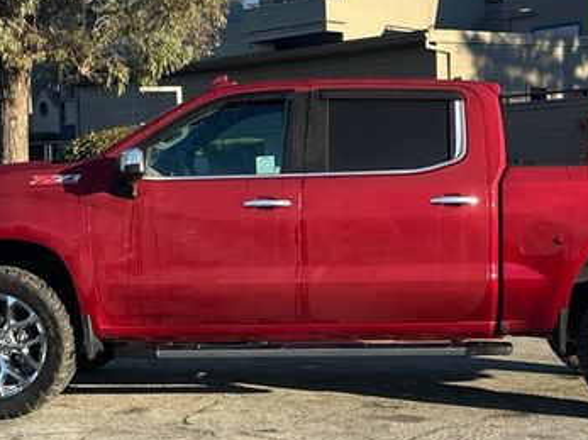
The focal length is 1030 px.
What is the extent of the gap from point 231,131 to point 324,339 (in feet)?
4.64

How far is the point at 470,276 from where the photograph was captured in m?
6.11

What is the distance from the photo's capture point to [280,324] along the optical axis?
6.29 meters

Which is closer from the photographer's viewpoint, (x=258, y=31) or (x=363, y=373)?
(x=363, y=373)

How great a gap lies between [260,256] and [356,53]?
16.4m

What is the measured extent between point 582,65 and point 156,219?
19637mm

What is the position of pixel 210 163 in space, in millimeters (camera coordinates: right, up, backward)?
(-506, 347, -6368)

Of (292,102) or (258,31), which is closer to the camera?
(292,102)

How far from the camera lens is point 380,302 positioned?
20.3ft

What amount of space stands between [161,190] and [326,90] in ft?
3.89

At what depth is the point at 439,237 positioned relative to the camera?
6100 mm

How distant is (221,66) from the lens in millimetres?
25031

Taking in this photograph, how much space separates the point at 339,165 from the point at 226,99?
0.82 m

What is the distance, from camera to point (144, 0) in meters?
17.0

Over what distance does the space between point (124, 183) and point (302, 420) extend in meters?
1.80

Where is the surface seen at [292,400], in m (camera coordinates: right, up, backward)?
(-0.01, -1.20, -6.87)

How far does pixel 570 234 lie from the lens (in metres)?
6.01

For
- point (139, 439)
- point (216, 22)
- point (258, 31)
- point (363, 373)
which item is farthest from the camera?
point (258, 31)

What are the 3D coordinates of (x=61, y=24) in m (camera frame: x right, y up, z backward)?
(-3.87, 3.27, -17.56)

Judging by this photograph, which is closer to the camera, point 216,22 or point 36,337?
point 36,337

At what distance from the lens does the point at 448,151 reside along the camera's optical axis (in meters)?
6.24

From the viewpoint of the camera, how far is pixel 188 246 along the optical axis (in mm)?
6243

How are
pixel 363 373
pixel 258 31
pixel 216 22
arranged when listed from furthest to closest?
pixel 258 31 > pixel 216 22 > pixel 363 373
